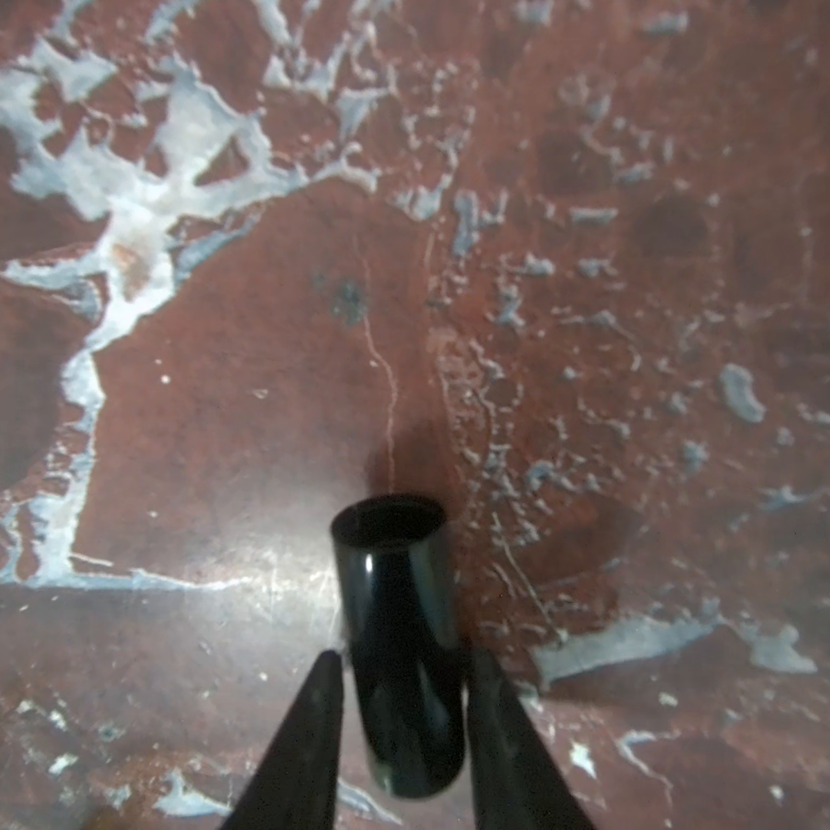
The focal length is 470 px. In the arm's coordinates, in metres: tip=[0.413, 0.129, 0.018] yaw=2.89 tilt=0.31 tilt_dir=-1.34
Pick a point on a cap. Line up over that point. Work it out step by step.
Cap: at (400, 631)
Going straight down, the gripper lands at: (404, 675)
Gap right in the picture ~ 0.001 m
Gap up in the picture ~ 0.018 m
Picture right, in the arm's axes = (cos(yaw), sin(yaw)) = (cos(2.89), sin(2.89)) = (-0.969, 0.249)
Picture up, in the arm's axes = (-sin(yaw), cos(yaw)) = (-0.249, -0.969)
Move = gap right * picture right + gap up * picture up = 0.001 * (-0.969, 0.249) + 0.018 * (-0.249, -0.969) = (-0.005, -0.017) m
Goal = tip + move = (0.413, 0.129) + (-0.005, -0.017) = (0.408, 0.112) m
Length of the move = sqrt((-0.005)**2 + (-0.017)**2) = 0.018 m
Lined up before the move (within 0.02 m)? 0.018 < 0.02, so yes
